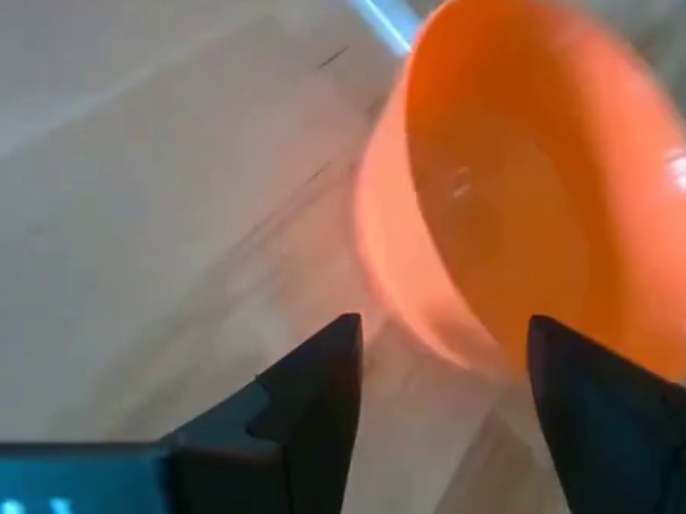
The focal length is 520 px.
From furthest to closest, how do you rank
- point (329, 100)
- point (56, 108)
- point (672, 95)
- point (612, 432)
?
point (672, 95)
point (329, 100)
point (56, 108)
point (612, 432)

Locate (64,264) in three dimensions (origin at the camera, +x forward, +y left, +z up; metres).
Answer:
(0.120, 0.060, -0.002)

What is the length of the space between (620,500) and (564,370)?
2.2cm

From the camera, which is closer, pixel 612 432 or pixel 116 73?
pixel 612 432

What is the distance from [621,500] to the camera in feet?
0.22

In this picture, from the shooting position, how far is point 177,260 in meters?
0.13

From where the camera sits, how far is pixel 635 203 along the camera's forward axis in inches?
6.18

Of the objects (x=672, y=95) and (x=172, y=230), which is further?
(x=672, y=95)

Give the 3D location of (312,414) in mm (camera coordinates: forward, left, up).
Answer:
(66, 4, -20)

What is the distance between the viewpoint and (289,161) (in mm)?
151

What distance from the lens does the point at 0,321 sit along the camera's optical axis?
11.3 cm

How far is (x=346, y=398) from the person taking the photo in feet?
0.29

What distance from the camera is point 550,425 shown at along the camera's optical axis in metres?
0.09

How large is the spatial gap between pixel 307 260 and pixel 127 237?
45mm

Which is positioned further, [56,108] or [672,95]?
[672,95]

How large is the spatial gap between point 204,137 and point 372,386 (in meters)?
0.08

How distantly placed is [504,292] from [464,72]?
0.217 feet

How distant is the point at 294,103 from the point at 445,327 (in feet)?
0.27

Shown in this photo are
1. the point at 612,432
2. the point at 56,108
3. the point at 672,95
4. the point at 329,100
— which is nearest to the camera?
the point at 612,432

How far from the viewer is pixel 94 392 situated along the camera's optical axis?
0.381 feet

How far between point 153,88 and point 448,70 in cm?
7.9

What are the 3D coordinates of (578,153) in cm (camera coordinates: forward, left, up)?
(16.3, -7.9, 3.5)

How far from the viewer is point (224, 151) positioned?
0.14m
